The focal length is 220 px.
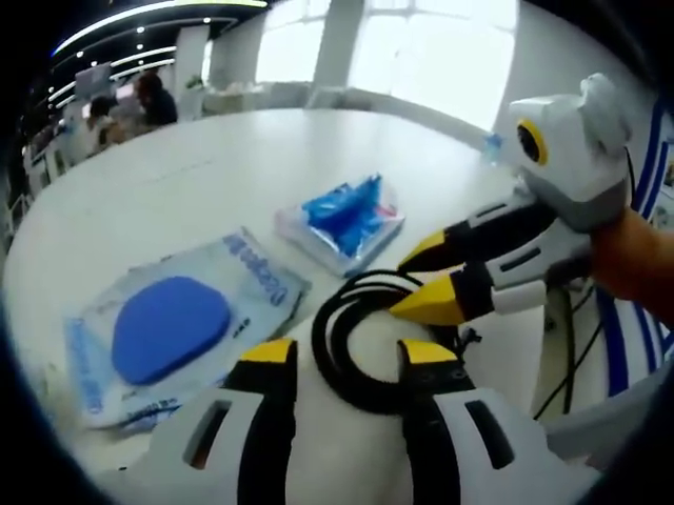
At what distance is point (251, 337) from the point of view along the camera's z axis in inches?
5.15

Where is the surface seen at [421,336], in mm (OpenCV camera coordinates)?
(61, 72, 162)

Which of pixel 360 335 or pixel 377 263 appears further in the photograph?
pixel 377 263

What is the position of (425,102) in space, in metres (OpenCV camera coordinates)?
(0.806, -1.458, 1.809)

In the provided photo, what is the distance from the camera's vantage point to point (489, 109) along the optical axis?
56.25 inches

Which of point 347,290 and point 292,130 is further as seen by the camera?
point 292,130

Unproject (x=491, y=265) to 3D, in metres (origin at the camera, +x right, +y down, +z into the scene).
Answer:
(0.080, 0.010, 0.105)

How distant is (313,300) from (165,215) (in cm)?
22.0

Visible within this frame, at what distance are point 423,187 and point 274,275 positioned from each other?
34.5 centimetres

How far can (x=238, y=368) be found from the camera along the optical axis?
0.252 feet

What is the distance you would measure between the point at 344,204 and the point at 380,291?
0.10 meters

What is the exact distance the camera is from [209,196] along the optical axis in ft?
0.84

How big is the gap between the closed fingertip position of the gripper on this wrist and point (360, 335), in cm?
3.7

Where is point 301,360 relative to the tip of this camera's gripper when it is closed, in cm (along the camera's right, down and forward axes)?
(-2.7, 2.5, 0.9)

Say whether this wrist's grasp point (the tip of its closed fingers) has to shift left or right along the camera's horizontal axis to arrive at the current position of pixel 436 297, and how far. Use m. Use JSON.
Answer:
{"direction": "right", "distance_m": 0.054}

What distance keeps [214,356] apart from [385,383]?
0.372 feet

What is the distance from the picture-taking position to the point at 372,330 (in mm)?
160

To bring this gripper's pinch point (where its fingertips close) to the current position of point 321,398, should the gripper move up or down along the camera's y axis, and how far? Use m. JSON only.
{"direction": "down", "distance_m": 0.044}

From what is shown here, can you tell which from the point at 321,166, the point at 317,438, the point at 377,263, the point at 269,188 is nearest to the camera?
the point at 317,438

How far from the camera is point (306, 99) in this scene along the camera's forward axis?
2083mm

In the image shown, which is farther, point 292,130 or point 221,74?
point 221,74

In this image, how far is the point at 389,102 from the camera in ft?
6.71

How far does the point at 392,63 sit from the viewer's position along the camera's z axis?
70.33 inches

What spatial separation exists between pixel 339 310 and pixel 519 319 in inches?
8.08

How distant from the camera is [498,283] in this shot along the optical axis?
9.5 centimetres

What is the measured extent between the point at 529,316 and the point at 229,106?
3429 millimetres

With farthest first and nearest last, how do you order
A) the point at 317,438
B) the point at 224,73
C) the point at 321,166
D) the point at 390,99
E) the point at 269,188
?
the point at 224,73 → the point at 390,99 → the point at 321,166 → the point at 269,188 → the point at 317,438
